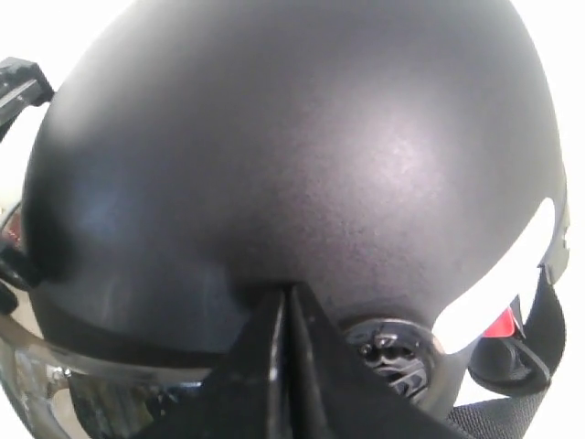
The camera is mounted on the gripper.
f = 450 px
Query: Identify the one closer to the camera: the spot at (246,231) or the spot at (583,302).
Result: The spot at (246,231).
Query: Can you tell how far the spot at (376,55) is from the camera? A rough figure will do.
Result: About 126 millimetres.
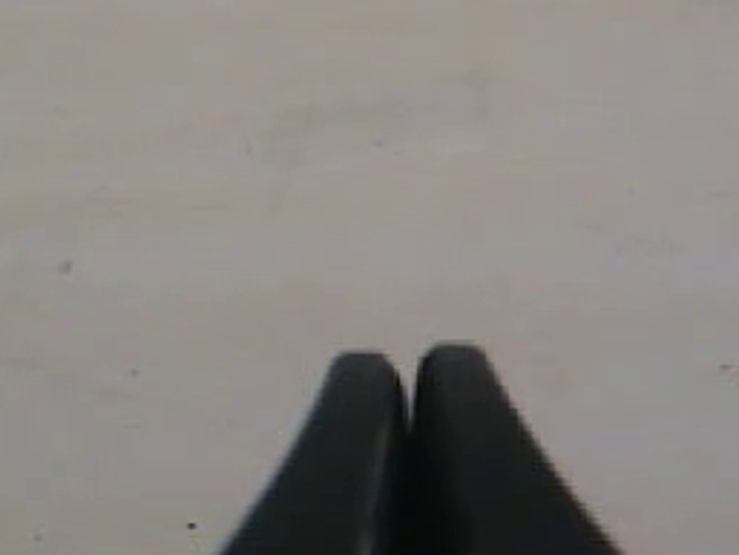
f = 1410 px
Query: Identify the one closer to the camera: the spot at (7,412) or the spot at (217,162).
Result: The spot at (7,412).
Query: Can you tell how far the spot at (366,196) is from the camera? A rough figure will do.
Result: About 405 millimetres.
